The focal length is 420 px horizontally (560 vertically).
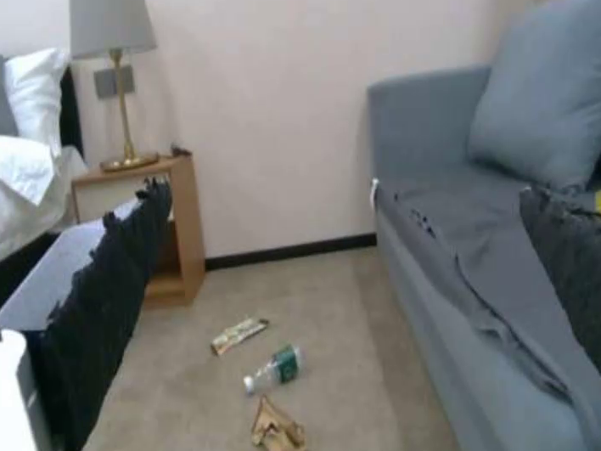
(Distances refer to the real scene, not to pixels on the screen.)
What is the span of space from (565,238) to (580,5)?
1.358 meters

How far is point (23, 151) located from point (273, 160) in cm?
97.3

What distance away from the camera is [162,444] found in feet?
3.383

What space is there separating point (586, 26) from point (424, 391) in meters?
0.875

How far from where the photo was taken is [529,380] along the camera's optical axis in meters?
0.521

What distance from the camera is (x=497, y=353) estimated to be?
584mm

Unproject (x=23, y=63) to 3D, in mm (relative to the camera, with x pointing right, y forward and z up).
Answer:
(-1166, 1707, 513)

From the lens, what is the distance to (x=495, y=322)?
0.608 m

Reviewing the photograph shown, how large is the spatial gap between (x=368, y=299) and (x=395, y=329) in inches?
8.49

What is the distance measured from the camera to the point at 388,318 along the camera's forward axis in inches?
54.96

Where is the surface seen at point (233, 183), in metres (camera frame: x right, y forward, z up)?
(-0.313, 1.935, 0.150)

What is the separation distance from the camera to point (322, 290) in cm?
165.4

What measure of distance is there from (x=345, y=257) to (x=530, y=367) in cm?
137.2

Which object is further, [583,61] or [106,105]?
[106,105]

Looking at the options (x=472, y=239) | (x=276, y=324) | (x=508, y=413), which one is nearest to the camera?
(x=508, y=413)

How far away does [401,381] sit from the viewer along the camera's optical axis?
3.636 feet

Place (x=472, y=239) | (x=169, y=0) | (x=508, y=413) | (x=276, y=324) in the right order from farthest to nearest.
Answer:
(x=169, y=0) → (x=276, y=324) → (x=472, y=239) → (x=508, y=413)

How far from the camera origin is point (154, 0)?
5.888 ft

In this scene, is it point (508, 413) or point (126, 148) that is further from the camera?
point (126, 148)

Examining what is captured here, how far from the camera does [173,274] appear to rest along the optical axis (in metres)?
1.770

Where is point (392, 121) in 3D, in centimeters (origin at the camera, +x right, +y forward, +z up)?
(39.1, 172.3, 33.5)

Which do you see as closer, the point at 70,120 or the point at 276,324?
the point at 276,324

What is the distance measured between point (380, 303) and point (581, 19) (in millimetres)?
902
